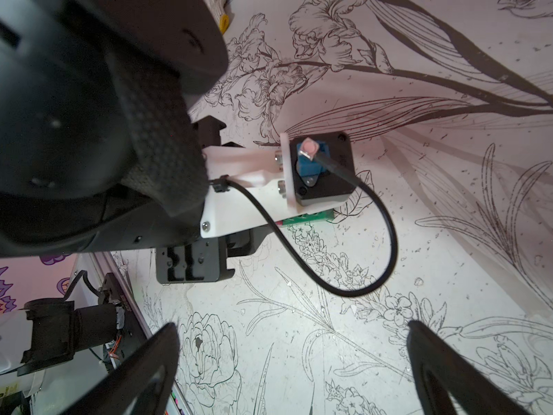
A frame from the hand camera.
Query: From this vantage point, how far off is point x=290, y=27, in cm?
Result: Roughly 28.3 centimetres.
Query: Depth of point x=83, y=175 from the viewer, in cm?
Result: Maybe 7.0 centimetres.
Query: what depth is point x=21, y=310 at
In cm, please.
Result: Somewhere near 35.1 centimetres.
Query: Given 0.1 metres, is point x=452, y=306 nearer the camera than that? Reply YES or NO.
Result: NO
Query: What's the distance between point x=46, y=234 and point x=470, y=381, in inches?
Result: The distance is about 5.8 inches.
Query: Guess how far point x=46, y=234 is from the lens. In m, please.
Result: 0.095 metres or so.
